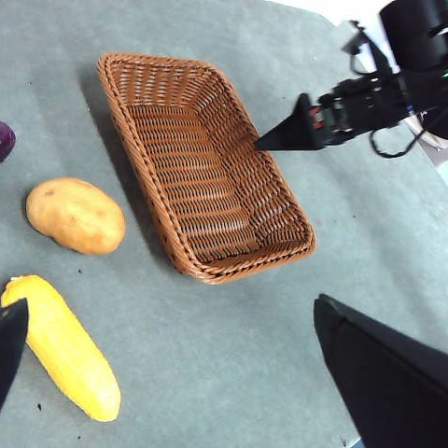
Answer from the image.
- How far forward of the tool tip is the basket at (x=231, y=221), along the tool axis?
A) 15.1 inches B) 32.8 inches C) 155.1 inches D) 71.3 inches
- A
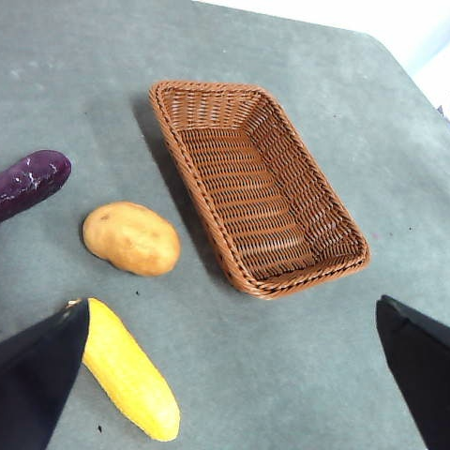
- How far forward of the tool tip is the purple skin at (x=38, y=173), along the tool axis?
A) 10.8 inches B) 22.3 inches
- A
